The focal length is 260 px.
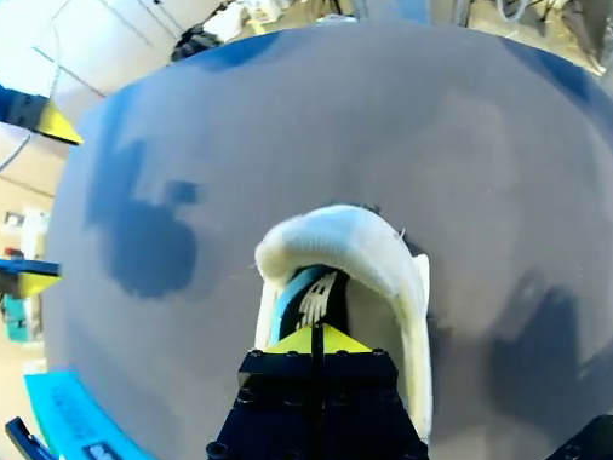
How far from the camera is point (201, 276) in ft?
0.735

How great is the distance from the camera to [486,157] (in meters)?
0.165

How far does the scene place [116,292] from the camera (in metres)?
0.268

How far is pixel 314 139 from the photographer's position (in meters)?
0.216

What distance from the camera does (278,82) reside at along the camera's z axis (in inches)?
9.69

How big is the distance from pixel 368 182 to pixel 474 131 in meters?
0.107

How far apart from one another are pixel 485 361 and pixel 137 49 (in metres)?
2.411

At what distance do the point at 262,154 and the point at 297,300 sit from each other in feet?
0.506

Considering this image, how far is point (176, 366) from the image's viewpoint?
216mm

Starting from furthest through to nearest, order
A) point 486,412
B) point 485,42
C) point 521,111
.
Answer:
point 485,42 → point 521,111 → point 486,412

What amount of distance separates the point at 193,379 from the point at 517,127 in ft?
1.288

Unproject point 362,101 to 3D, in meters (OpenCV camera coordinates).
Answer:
(0.051, -0.118, 0.210)

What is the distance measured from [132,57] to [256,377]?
230.1cm

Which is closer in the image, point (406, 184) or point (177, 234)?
point (406, 184)

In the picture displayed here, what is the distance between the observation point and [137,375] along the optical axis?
0.234m

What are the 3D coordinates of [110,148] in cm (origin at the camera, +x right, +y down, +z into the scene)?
(-36.3, -14.8, 35.2)

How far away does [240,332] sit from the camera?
0.201 meters

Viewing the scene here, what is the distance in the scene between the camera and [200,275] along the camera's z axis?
8.86 inches

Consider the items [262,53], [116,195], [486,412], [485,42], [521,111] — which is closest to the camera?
[486,412]

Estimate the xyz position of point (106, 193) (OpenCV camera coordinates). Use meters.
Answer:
(-0.330, -0.059, 0.322)

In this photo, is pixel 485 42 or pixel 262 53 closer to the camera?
pixel 485 42

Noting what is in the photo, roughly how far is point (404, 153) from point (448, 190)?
4.7 centimetres

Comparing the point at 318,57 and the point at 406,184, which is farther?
the point at 318,57
